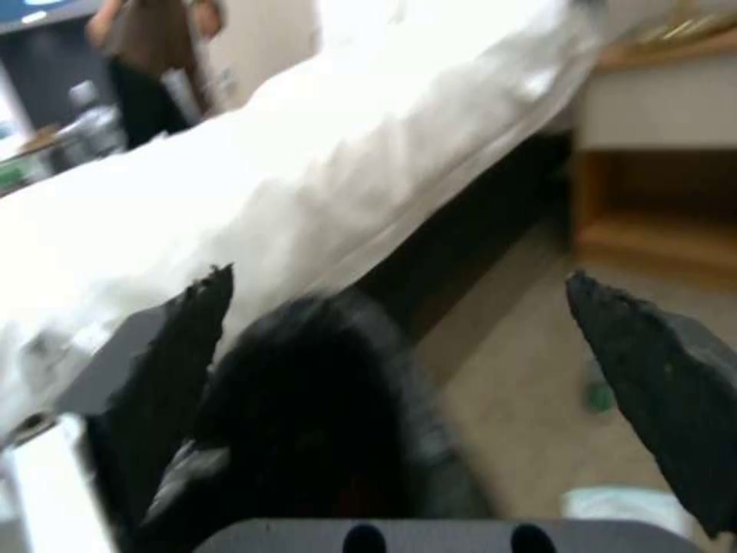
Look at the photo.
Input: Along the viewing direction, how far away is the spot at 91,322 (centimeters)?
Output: 43.2 cm
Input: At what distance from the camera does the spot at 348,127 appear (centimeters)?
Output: 63.6 cm
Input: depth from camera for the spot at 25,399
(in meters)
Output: 0.402 m
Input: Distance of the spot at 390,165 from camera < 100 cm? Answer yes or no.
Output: yes
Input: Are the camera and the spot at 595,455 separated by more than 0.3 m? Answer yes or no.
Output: yes
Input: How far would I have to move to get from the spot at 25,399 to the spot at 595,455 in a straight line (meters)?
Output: 0.865 m
